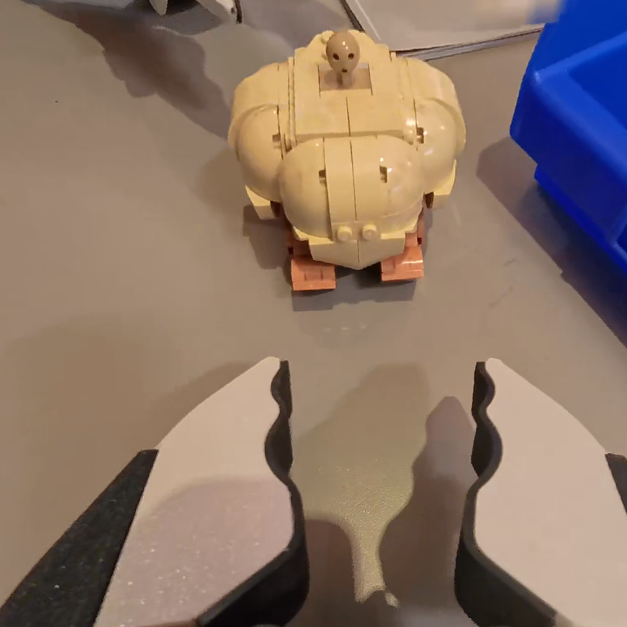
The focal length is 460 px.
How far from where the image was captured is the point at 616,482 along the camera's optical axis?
73 mm

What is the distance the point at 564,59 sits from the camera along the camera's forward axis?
6.88 inches

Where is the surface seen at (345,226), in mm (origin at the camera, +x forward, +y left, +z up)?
(151, -12, 25)

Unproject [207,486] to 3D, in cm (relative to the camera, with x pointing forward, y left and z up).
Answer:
(8.2, 1.8, -3.2)

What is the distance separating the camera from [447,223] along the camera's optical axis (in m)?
0.210

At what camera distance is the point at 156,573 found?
6.6 centimetres

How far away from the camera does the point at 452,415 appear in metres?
0.163

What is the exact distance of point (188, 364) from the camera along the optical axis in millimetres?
186

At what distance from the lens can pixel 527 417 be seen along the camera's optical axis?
9.2cm

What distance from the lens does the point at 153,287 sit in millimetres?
206

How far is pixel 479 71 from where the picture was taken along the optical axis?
259 millimetres
